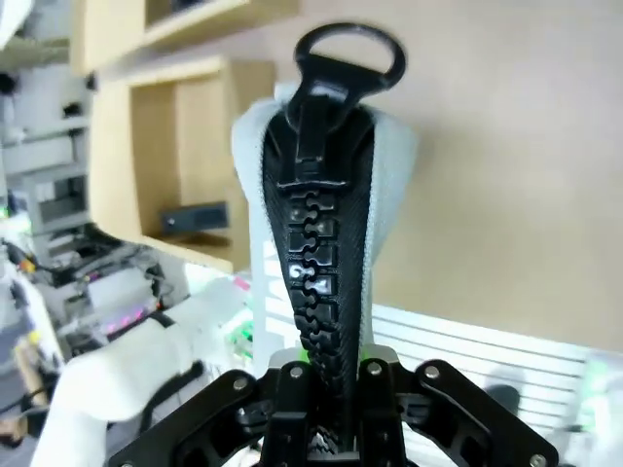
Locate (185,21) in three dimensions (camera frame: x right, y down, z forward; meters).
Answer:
(-0.137, -0.239, 0.320)

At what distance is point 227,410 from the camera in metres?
0.10

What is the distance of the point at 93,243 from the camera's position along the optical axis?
213.3 centimetres

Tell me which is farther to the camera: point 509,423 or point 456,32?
point 456,32

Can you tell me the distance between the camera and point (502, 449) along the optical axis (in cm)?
6.8

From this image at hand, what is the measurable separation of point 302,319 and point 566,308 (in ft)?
1.10

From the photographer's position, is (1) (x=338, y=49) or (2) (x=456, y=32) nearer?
(2) (x=456, y=32)

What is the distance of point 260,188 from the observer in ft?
0.38

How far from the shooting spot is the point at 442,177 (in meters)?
0.33

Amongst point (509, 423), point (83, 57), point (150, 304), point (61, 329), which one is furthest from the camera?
point (150, 304)

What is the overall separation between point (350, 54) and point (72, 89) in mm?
2764

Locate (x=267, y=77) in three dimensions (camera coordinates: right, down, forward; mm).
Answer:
(-50, -189, 381)

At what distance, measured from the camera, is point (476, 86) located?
0.947 ft

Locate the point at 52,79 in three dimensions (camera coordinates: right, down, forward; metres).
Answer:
(-2.288, -1.428, 2.310)

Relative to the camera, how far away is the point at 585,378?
408 millimetres

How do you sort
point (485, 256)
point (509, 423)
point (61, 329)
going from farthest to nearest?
point (61, 329) > point (485, 256) > point (509, 423)

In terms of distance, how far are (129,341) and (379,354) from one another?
0.53 metres

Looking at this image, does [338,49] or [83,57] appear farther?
[83,57]

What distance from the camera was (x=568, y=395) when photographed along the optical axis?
16.91 inches

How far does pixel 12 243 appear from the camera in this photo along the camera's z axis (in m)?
1.39

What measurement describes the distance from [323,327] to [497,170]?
28.2 cm

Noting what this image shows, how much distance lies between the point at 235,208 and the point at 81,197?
2298mm
